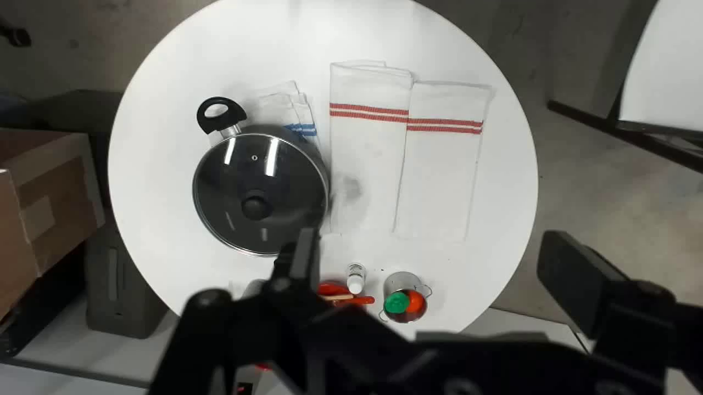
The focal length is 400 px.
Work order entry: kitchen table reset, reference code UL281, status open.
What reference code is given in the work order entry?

The reference code is UL281.

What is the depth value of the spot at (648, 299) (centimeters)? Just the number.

11.1

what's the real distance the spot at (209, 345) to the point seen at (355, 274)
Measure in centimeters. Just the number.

79.3

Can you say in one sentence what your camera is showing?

A round white table is seen from above, holding a lidded pot, some striped white towels and a few small items, with dark gripper parts in the foreground.

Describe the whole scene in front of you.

I'm looking down at a round white table with a glass-lidded pot on the left and white towels with red stripes beside it. Near the bottom edge are a small white container and a metal container with green and red-orange things in it. A cardboard box sits off to the left, and dark gripper parts block some of the lower view.

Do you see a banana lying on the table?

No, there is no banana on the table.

